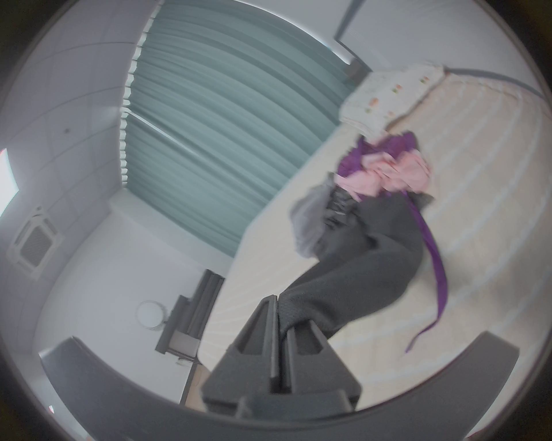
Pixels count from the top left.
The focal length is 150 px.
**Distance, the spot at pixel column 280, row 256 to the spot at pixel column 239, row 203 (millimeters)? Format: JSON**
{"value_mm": 1538}

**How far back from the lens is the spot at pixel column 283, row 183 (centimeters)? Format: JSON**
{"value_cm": 173.6}

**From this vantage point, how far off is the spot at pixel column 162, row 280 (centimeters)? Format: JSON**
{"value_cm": 219.6}

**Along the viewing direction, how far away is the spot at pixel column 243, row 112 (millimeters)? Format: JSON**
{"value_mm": 1258}

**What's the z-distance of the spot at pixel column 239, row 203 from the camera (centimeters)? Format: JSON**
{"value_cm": 205.7}

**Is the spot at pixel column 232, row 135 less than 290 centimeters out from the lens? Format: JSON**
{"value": true}

